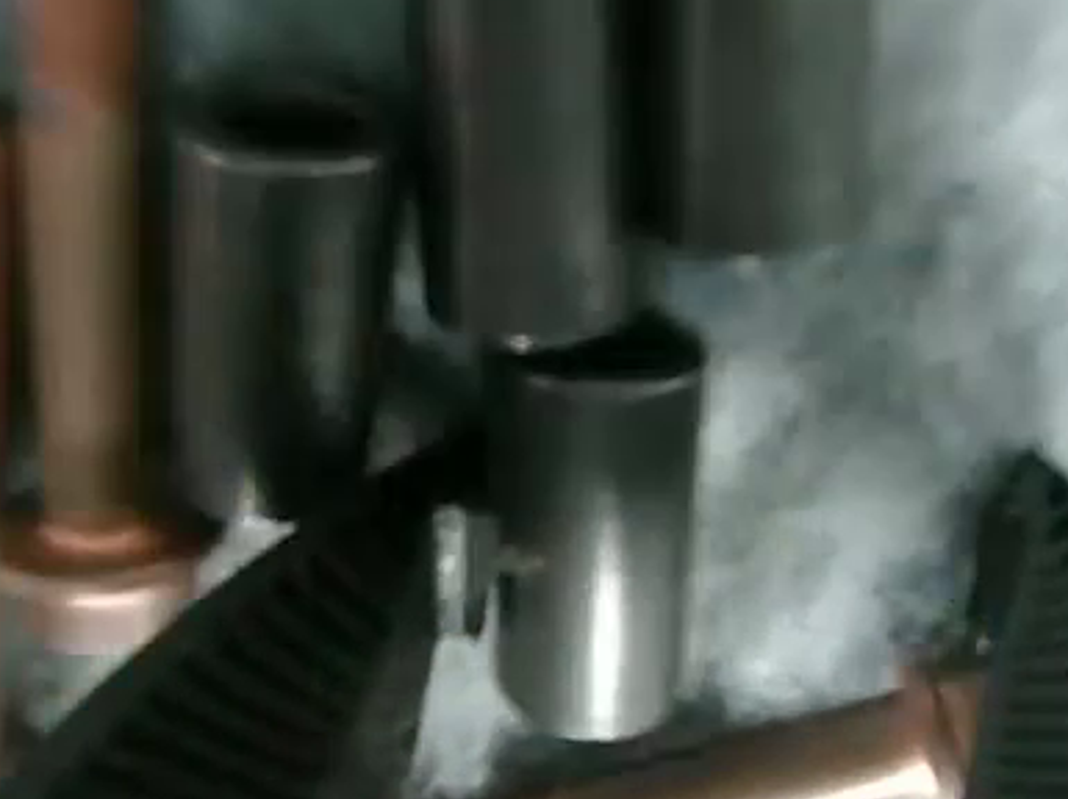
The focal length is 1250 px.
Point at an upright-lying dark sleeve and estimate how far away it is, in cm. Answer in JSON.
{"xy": [597, 520], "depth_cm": 10.3}
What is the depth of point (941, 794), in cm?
12.1
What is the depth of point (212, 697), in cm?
8.8
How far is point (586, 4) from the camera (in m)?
0.088
